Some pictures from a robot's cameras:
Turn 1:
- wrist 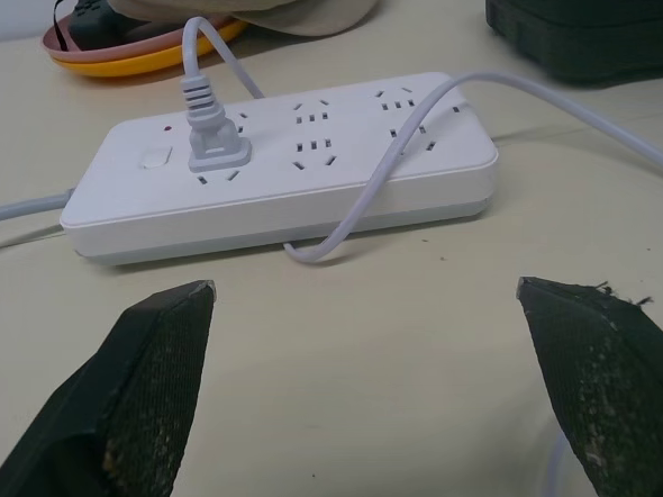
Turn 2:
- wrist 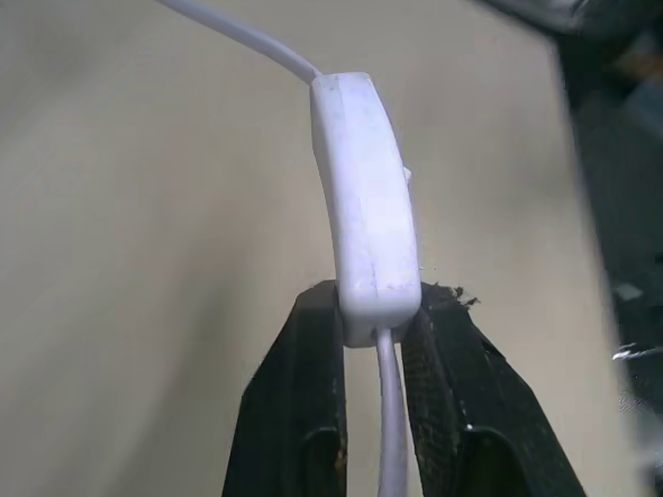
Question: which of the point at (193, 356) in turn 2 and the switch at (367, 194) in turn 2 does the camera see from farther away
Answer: The point at (193, 356) in turn 2

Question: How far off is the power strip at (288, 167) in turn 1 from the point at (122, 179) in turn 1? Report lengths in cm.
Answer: 8.1 centimeters

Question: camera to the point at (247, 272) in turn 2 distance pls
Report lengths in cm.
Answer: 17.8 centimeters

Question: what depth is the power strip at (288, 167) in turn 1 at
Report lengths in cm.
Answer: 20.1 centimeters

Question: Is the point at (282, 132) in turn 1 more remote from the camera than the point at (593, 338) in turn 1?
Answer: Yes

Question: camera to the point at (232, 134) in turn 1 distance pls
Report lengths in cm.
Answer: 20.4 centimeters

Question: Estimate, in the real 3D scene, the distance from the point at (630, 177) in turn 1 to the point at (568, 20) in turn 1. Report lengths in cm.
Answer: 10.5 centimeters

